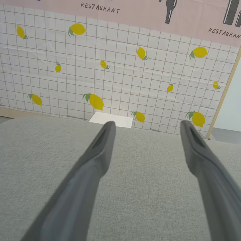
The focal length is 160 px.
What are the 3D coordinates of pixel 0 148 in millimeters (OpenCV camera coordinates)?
(-221, 51, 328)

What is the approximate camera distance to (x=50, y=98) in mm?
963

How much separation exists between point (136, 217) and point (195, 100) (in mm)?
772

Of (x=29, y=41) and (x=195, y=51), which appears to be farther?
(x=29, y=41)

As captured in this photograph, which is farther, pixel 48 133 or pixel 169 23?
pixel 169 23

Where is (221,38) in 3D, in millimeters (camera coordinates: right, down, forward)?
(467, -386, 690)

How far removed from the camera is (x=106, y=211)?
0.721 feet

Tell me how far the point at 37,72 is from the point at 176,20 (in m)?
0.74

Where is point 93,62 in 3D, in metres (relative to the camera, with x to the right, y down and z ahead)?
(-0.132, -0.294, 0.828)

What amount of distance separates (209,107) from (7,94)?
1.14 m

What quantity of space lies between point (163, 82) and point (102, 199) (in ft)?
2.33

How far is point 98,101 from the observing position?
92.7 cm

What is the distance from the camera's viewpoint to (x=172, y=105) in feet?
2.86

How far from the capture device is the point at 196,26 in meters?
0.69

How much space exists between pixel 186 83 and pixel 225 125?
1.742 ft

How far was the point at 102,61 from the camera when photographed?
82.1 centimetres

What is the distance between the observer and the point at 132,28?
2.395 ft

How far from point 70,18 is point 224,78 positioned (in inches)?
31.35

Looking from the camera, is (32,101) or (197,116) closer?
(197,116)

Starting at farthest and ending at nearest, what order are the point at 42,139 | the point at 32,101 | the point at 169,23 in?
the point at 32,101 → the point at 169,23 → the point at 42,139

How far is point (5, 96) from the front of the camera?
1.00 meters

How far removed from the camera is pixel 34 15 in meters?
0.77

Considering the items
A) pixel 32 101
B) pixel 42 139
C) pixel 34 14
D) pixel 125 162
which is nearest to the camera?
pixel 125 162
